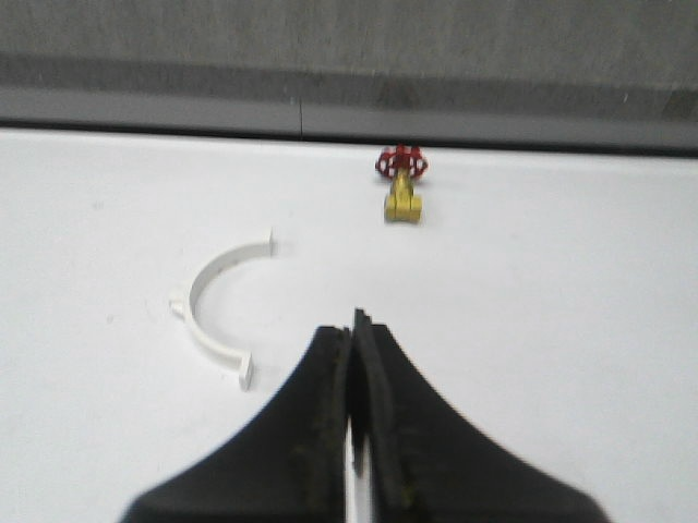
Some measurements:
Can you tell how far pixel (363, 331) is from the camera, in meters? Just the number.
0.119
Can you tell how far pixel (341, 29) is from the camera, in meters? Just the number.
0.557
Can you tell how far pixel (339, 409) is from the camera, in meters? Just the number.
0.084
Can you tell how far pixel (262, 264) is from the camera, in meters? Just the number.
0.469
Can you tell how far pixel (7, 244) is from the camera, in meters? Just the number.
0.474
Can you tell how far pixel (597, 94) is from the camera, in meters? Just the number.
0.535
